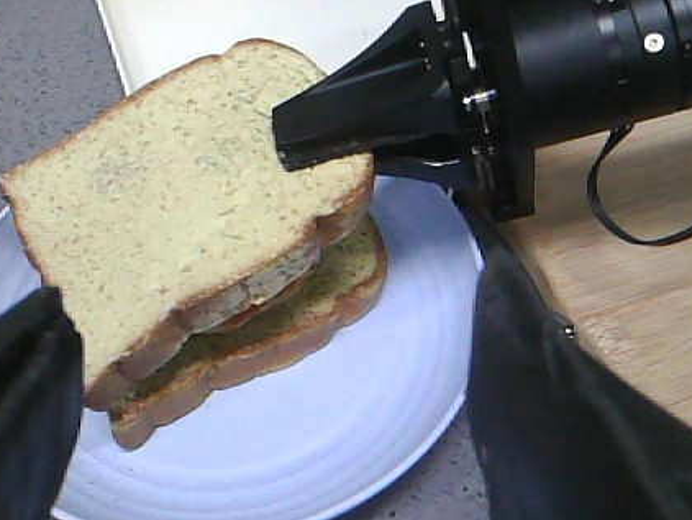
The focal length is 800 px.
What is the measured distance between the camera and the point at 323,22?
1.721 ft

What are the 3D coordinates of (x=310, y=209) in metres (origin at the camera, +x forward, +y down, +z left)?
(0.296, -0.019, 0.013)

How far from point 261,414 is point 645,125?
0.825 feet

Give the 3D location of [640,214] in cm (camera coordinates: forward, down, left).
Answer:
(38.7, -2.2, -13.7)

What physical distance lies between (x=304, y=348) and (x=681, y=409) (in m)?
0.14

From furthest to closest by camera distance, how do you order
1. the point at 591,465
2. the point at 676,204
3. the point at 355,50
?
the point at 355,50
the point at 676,204
the point at 591,465

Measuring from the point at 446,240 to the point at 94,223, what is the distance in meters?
0.16

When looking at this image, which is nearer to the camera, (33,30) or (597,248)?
(597,248)

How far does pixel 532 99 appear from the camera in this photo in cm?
27.0

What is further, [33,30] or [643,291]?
[33,30]

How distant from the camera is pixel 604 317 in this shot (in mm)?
348

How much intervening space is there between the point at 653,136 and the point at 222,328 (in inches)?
9.77

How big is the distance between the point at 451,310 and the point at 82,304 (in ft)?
0.50

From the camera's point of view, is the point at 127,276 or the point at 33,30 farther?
the point at 33,30

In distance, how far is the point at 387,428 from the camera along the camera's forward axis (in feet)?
1.05

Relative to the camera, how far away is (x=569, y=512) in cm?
9.0

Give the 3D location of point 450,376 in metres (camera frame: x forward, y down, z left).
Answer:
(0.326, 0.045, -0.040)

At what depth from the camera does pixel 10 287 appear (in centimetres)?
35.7

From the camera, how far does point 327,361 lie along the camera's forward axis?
34.7 centimetres

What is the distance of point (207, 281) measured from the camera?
286 millimetres

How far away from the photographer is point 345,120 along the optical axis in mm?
290

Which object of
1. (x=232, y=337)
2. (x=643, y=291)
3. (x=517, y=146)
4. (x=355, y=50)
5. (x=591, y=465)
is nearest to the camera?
(x=591, y=465)

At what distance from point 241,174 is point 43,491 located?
0.701 feet
